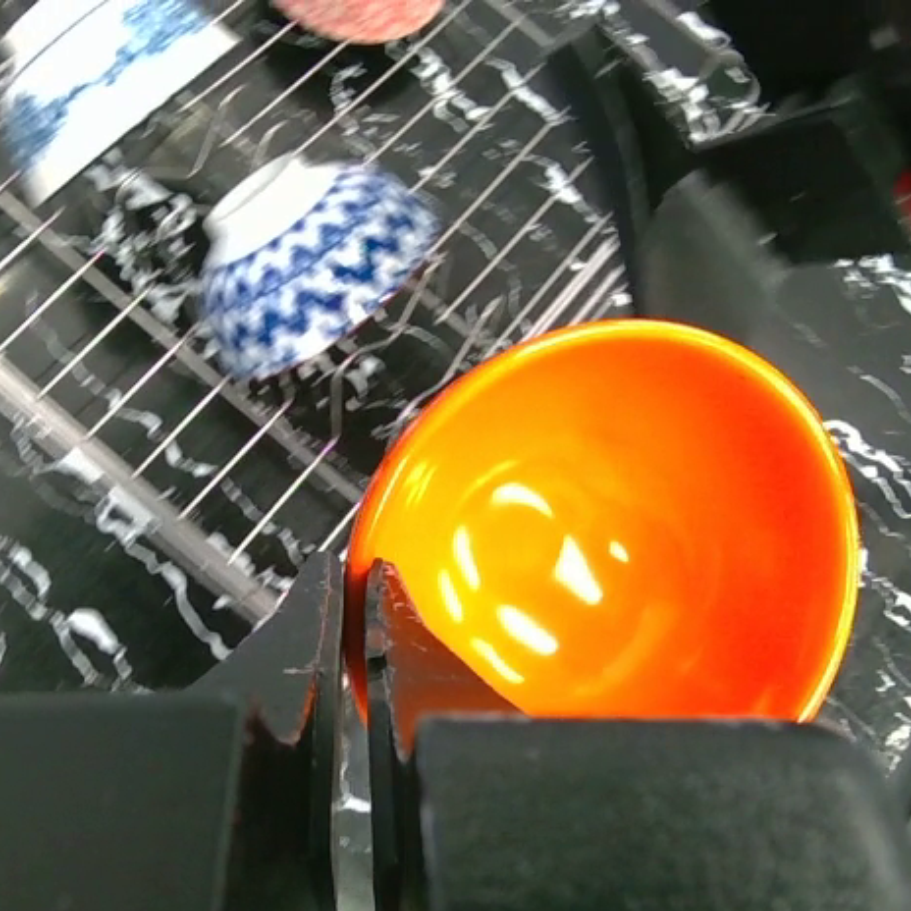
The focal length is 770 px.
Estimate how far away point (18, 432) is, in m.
0.38
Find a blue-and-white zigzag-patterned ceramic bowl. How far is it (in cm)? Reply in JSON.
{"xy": [317, 244], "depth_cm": 29.6}
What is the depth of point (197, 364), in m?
0.40
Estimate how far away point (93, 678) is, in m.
0.36
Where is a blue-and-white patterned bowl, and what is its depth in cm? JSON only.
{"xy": [95, 63], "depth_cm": 29.5}
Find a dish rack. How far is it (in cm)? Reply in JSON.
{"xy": [42, 303], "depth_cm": 39.6}
